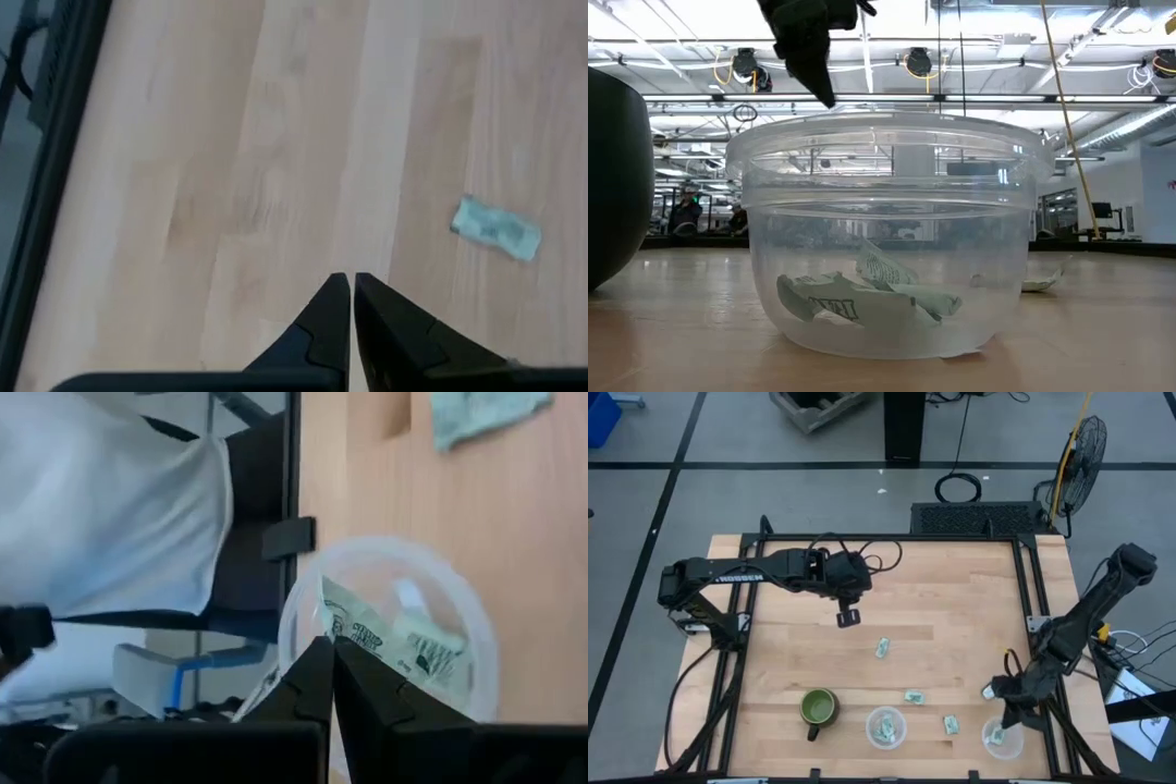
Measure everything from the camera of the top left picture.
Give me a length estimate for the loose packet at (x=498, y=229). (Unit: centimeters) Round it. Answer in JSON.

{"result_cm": 6}

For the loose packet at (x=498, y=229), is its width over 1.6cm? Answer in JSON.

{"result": true}

